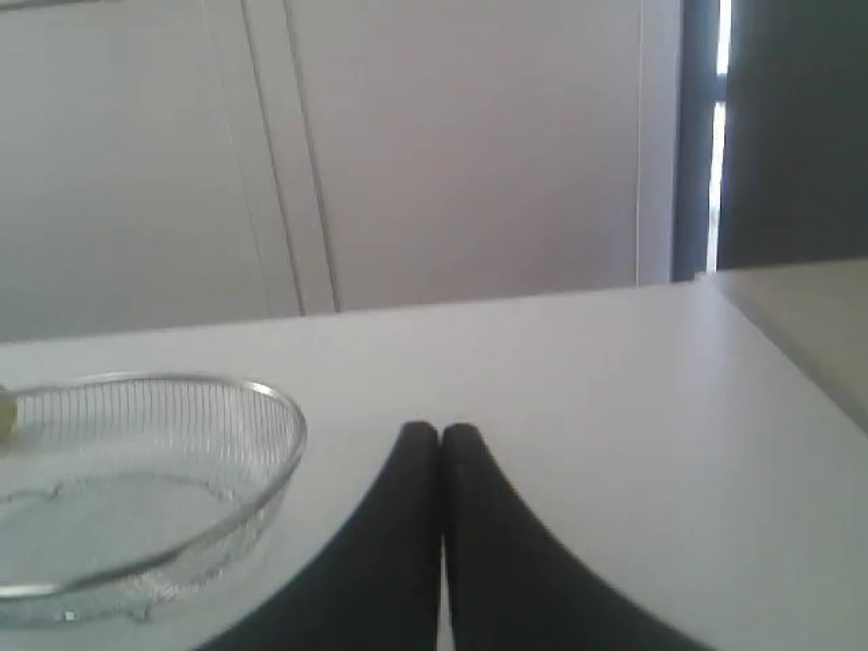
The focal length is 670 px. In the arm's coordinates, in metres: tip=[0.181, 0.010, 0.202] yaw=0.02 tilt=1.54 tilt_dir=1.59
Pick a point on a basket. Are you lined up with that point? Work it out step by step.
Basket: pixel (259, 463)
Spot straight below the gripper: below the picture
Gap right in the picture ≈ -0.134 m
Gap up in the picture ≈ 0.283 m
Picture right, in the arm's axes = (cos(yaw), sin(yaw)) = (cos(0.02), sin(0.02)) = (1.000, 0.020)
Picture up, in the arm's axes = (-sin(yaw), cos(yaw)) = (-0.020, 1.000)
Move = gap right · picture right + gap up · picture up = -0.134 · (1.000, 0.020) + 0.283 · (-0.020, 1.000) = (-0.140, 0.280) m
Target = tip + move = (0.181, 0.010) + (-0.140, 0.280) = (0.041, 0.290) m
Length of the move = √((-0.140)² + 0.280²) = 0.313 m
Lined up (within 0.02 m)? 0.313 ≥ 0.02, so no
